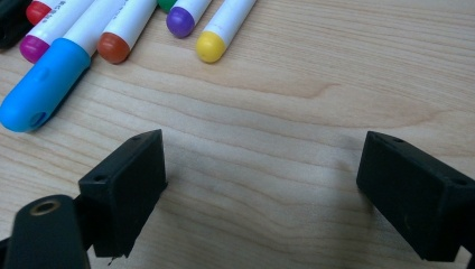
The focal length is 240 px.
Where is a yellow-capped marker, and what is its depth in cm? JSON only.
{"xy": [211, 45], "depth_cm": 12.3}
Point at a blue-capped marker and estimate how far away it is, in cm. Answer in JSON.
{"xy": [43, 89], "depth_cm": 10.8}
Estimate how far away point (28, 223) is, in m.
0.050
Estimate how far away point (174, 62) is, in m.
0.133
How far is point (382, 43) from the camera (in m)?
0.139
